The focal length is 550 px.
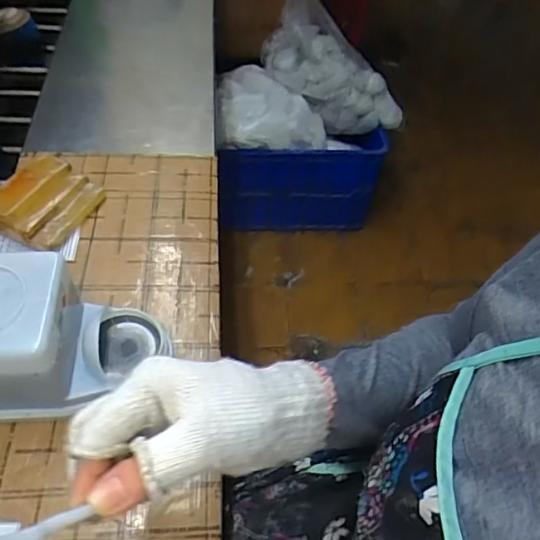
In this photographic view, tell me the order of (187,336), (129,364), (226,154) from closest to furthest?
(129,364), (187,336), (226,154)

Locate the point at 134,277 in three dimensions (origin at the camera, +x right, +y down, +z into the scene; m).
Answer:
(-0.137, 0.007, 0.552)

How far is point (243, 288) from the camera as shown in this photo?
1551 mm

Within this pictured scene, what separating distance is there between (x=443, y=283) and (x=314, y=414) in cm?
143.9

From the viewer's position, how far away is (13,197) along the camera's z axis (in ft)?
1.864

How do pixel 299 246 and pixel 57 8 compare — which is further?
pixel 299 246

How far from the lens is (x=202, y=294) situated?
55.0 centimetres

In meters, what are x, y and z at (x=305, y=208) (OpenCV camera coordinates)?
(0.105, -0.182, 1.625)

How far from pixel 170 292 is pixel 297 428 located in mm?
276

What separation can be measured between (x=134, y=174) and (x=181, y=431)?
0.441 metres

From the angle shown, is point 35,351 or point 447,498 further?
point 35,351

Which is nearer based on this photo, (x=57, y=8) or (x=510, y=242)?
(x=57, y=8)

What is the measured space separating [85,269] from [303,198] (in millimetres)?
1102

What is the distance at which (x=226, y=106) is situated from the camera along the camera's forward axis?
1383mm

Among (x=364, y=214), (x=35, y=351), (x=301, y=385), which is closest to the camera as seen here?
(x=301, y=385)

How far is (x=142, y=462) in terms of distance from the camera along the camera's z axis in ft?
0.838

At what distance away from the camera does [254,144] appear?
1440mm

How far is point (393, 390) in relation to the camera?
0.367m

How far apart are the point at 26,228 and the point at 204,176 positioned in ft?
0.693

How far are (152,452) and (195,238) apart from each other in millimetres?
357

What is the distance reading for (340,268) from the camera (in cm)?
164.5

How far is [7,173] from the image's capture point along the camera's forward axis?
28.58 inches

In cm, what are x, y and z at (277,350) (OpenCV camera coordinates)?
(1.8, 20.9, 143.5)
